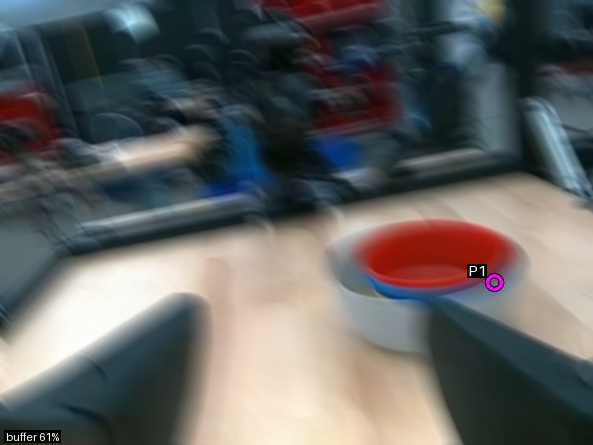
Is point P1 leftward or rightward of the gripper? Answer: right
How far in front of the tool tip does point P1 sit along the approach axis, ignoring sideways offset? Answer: 22.9 centimeters
